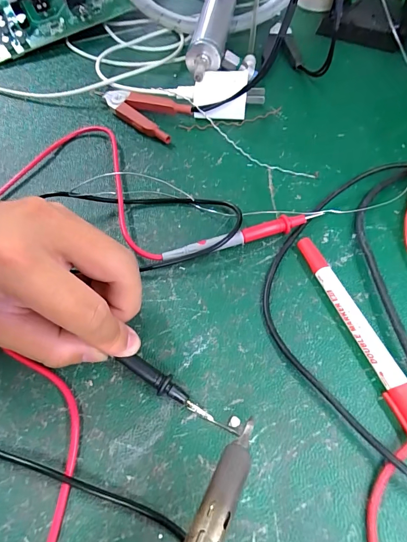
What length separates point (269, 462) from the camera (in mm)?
176

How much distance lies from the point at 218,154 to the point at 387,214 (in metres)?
0.135

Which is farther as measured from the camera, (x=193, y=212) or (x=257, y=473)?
(x=193, y=212)

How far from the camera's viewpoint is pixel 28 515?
16.2 centimetres

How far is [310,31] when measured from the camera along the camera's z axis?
0.410 m

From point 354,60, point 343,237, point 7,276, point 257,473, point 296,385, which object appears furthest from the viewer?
point 354,60

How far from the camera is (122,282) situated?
17.5 centimetres

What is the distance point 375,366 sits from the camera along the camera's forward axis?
0.193 m

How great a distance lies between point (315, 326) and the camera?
21.4cm

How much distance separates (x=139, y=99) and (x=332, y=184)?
0.611ft

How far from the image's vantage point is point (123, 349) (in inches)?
7.07

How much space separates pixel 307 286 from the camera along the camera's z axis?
228mm

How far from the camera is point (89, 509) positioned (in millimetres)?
163

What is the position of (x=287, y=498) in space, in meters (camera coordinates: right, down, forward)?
(0.038, 0.105, 0.168)

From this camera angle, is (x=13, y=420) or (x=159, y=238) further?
(x=159, y=238)

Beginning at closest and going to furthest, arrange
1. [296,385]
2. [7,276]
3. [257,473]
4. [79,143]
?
[7,276], [257,473], [296,385], [79,143]

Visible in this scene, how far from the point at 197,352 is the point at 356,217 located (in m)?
0.145

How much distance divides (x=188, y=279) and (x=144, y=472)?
0.113 metres

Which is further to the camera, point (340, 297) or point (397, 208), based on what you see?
point (397, 208)

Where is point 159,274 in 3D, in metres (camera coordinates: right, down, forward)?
(-0.030, 0.002, 0.233)

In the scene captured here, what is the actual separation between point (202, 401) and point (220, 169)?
180mm

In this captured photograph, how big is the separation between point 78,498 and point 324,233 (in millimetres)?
214

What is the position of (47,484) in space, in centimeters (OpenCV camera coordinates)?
(-7.7, 10.5, 16.9)
